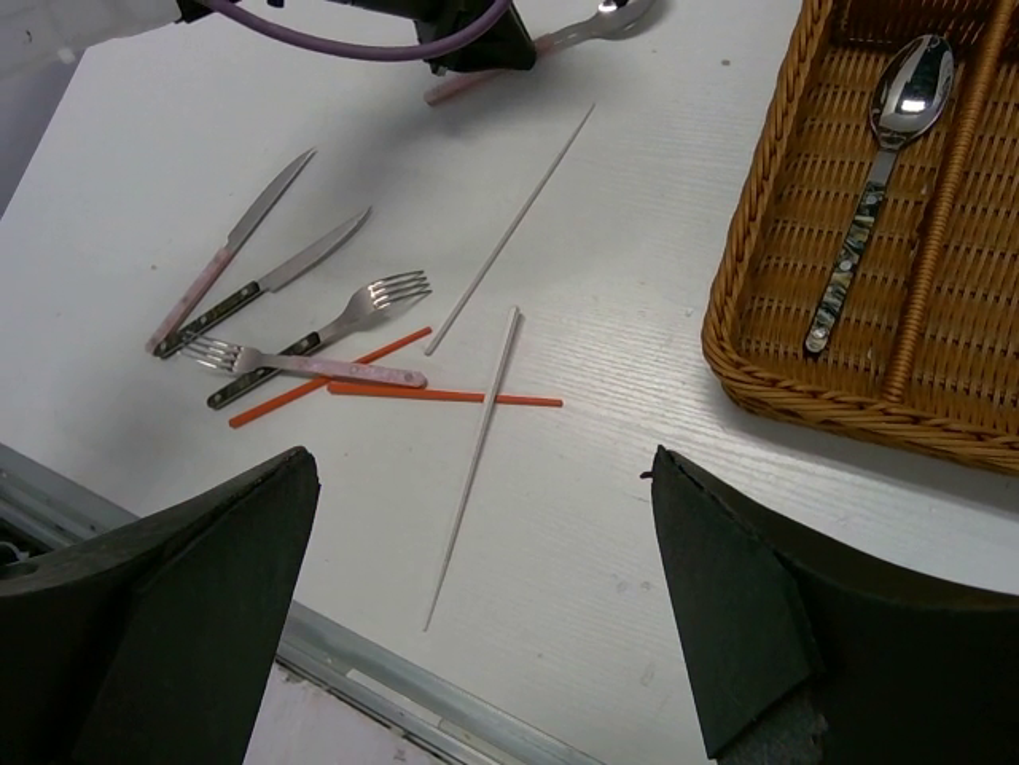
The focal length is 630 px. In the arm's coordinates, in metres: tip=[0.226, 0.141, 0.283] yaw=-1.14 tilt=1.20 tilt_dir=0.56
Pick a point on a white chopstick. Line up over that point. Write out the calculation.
White chopstick: at (515, 311)
Where the gripper would land: (633, 537)
Gap right in the picture ≈ -0.076 m
Gap up in the picture ≈ 0.158 m
Picture right, in the arm's axes = (cos(yaw), sin(yaw)) = (cos(-1.14), sin(-1.14)) = (0.418, -0.909)
Picture up, in the arm's axes = (-sin(yaw), cos(yaw)) = (0.909, 0.418)
Move = gap right × picture right + gap up × picture up = -0.076 × (0.418, -0.909) + 0.158 × (0.909, 0.418) = (0.112, 0.135) m
Target = tip + move = (0.226, 0.141) + (0.112, 0.135) = (0.338, 0.276) m
Distance to move = √(0.112² + 0.135²) = 0.175 m
Lined up before moving (within 0.02 m)? 0.175 ≥ 0.02, so no
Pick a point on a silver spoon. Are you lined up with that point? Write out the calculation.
Silver spoon: at (911, 96)
Where the gripper would land: (633, 537)
Gap right in the picture ≈ 0.187 m
Gap up in the picture ≈ 0.259 m
Picture right, in the arm's axes = (cos(yaw), sin(yaw)) = (cos(-1.14), sin(-1.14)) = (0.418, -0.909)
Picture up, in the arm's axes = (-sin(yaw), cos(yaw)) = (0.909, 0.418)
Move = gap right × picture right + gap up × picture up = 0.187 × (0.418, -0.909) + 0.259 × (0.909, 0.418) = (0.314, -0.062) m
Target = tip + move = (0.226, 0.141) + (0.314, -0.062) = (0.540, 0.079) m
Distance to move = √(0.314² + (-0.062)²) = 0.320 m
Lined up (within 0.02 m)? 0.320 ≥ 0.02, so no
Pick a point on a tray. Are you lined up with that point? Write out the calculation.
Tray: at (952, 349)
Where the gripper would land: (633, 537)
Gap right in the picture ≈ 0.192 m
Gap up in the picture ≈ 0.103 m
Picture right, in the arm's axes = (cos(yaw), sin(yaw)) = (cos(-1.14), sin(-1.14)) = (0.418, -0.909)
Picture up, in the arm's axes = (-sin(yaw), cos(yaw)) = (0.909, 0.418)
Move = gap right × picture right + gap up × picture up = 0.192 × (0.418, -0.909) + 0.103 × (0.909, 0.418) = (0.174, -0.131) m
Target = tip + move = (0.226, 0.141) + (0.174, -0.131) = (0.400, 0.010) m
Distance to move = √(0.174² + (-0.131)²) = 0.218 m
Lined up (within 0.02 m)? 0.218 ≥ 0.02, so no
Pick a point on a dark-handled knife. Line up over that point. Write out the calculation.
Dark-handled knife: at (338, 238)
Where the gripper would land: (633, 537)
Gap right in the picture ≈ -0.232 m
Gap up in the picture ≈ 0.244 m
Picture right, in the arm's axes = (cos(yaw), sin(yaw)) = (cos(-1.14), sin(-1.14)) = (0.418, -0.909)
Picture up, in the arm's axes = (-sin(yaw), cos(yaw)) = (0.909, 0.418)
Move = gap right × picture right + gap up × picture up = -0.232 × (0.418, -0.909) + 0.244 × (0.909, 0.418) = (0.125, 0.313) m
Target = tip + move = (0.226, 0.141) + (0.125, 0.313) = (0.351, 0.454) m
Distance to move = √(0.125² + 0.313²) = 0.337 m
Lined up before moving (within 0.02 m)? 0.337 ≥ 0.02, so no
